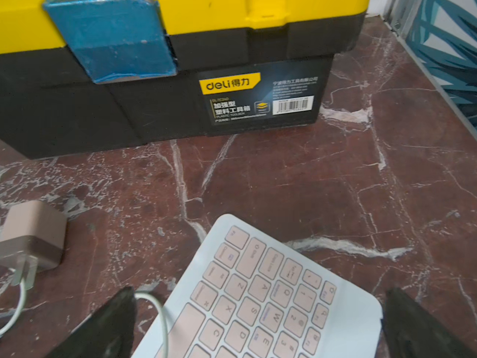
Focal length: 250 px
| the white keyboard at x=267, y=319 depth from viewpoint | 188 millimeters |
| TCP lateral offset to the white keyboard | Right by 7 millimeters |
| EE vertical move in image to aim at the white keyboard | Down |
